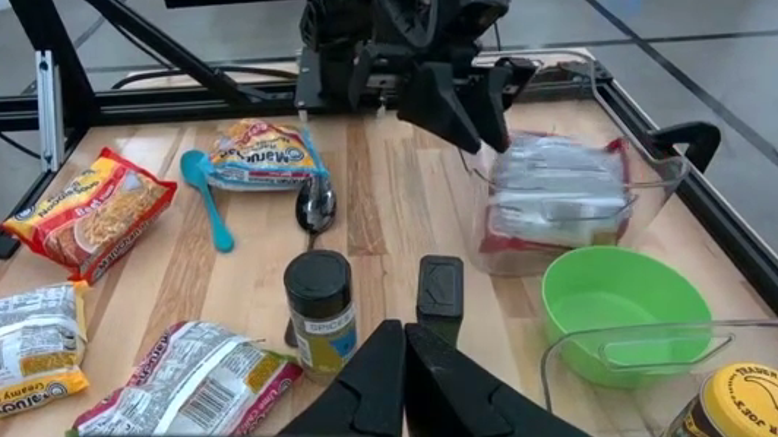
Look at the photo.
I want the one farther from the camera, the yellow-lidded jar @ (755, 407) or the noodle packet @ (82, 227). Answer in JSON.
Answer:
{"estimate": "noodle packet"}
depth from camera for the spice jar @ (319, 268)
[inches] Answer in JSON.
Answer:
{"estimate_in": 12.1}
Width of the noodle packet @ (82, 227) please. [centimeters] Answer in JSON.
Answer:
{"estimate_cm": 12.7}
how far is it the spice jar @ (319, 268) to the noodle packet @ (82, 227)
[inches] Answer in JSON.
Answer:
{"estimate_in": 11.0}
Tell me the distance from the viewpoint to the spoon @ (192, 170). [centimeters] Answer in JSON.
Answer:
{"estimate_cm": 55.0}
